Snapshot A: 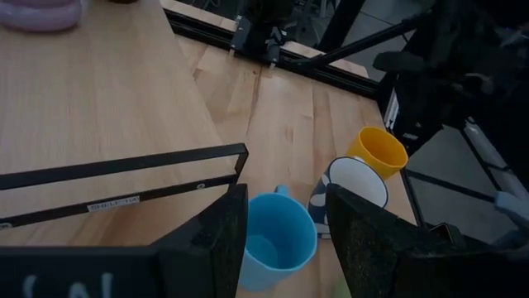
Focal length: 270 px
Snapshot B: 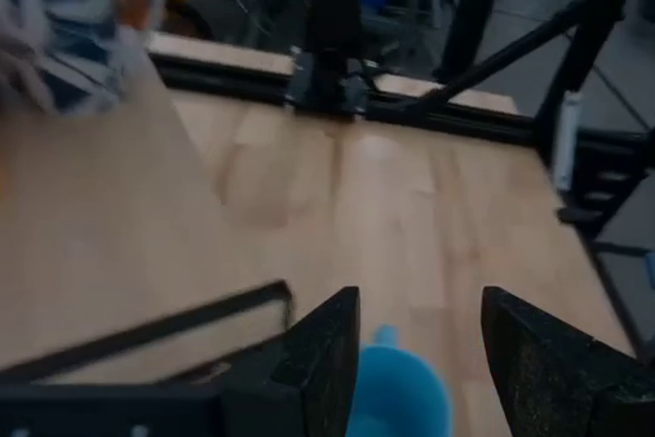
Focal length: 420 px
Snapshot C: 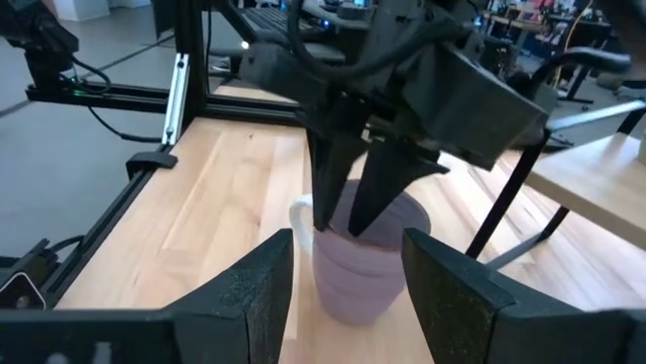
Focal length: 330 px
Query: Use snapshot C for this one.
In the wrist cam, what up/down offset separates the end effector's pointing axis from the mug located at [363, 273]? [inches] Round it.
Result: Nudge it 3 inches down.
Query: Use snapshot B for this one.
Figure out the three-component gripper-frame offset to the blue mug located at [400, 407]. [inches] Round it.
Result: About 0 inches left, 7 inches down and 6 inches forward.
